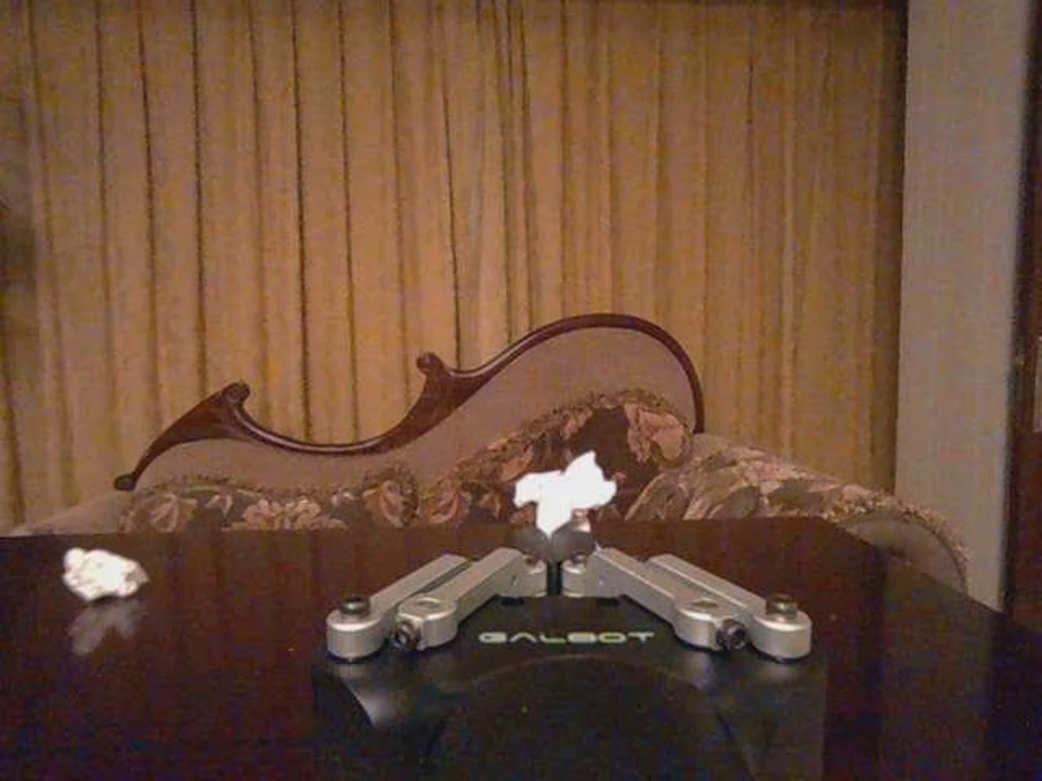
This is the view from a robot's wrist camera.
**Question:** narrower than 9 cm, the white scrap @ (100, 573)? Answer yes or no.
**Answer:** Yes.

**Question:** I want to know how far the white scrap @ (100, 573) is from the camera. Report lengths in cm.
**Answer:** About 49.9 cm.

